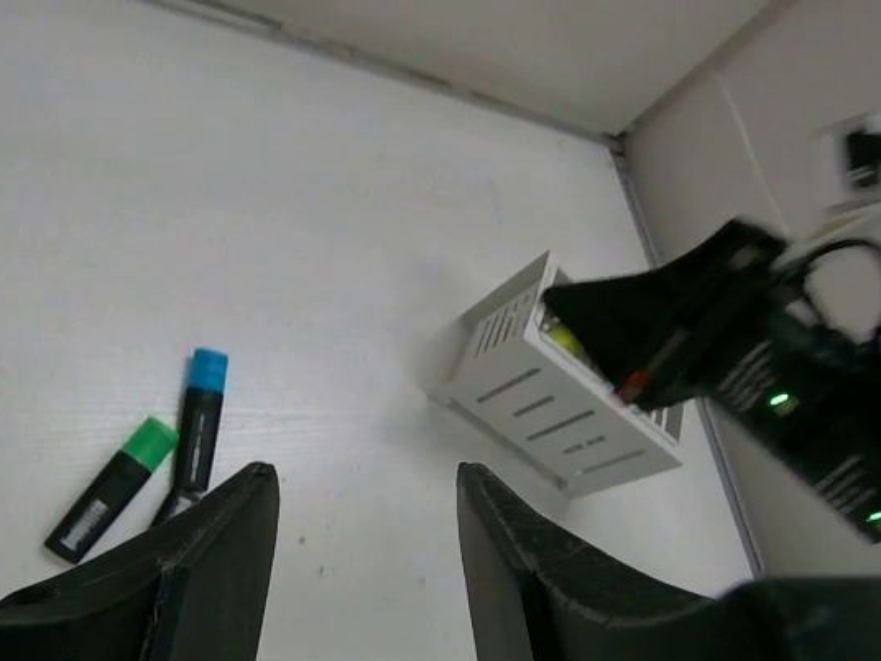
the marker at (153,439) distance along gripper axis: 0.169 m
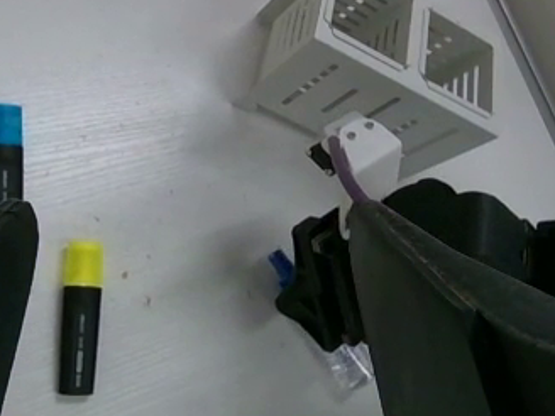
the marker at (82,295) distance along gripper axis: 0.124 m
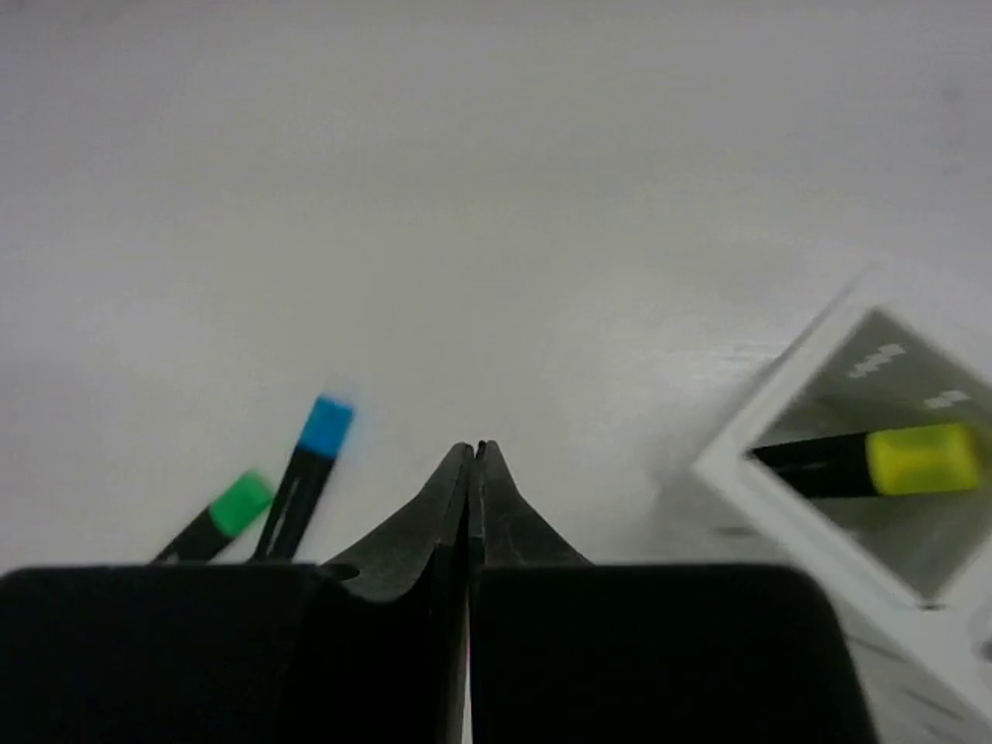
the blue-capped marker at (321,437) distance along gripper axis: 0.127 m
